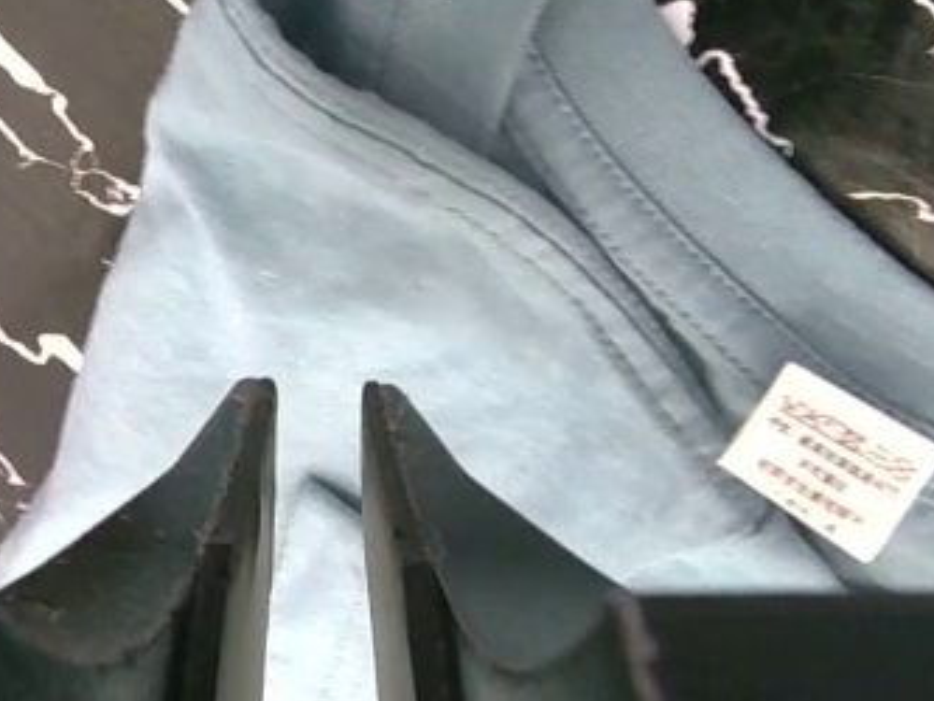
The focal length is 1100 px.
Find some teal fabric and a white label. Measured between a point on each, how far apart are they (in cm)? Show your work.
Teal fabric: at (444, 169), depth: about 16.2 cm
White label: at (817, 450), depth: about 15.9 cm
Offset in the image plane: about 6.8 cm
Depth offset = 16.2 - 15.9 = 0.3 cm
Distance = sqrt(offset in the image plane^2 + depth offset^2) = sqrt(6.8^2 + 0.3^2) = 6.8 cm
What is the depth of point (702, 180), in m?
0.16
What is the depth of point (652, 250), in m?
0.16
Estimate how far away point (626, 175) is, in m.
0.16
